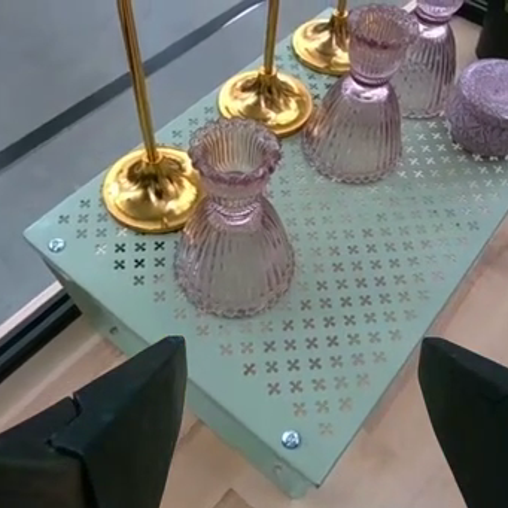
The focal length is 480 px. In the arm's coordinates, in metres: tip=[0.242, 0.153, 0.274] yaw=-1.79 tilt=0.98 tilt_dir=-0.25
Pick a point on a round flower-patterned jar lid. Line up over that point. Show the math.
Round flower-patterned jar lid: pixel (504, 90)
Spot straight below the gripper: (270, 490)
Offset right in the picture ≈ 0.147 m
Offset up in the picture ≈ 0.225 m
Picture right, in the arm's axes = (cos(yaw), sin(yaw)) = (cos(-1.79), sin(-1.79)) = (-0.217, -0.976)
Picture up, in the arm's axes = (-sin(yaw), cos(yaw)) = (0.976, -0.217)
Move = offset right · picture right + offset up · picture up = 0.147 · (-0.217, -0.976) + 0.225 · (0.976, -0.217) = (0.188, -0.192) m
New position = tip + move = (0.242, 0.153) + (0.188, -0.192) = (0.430, -0.039) m
Distance to move = √(0.188² + (-0.192)²) = 0.269 m
Lined up to begin with (within 0.02 m)? 0.269 ≥ 0.02, so no
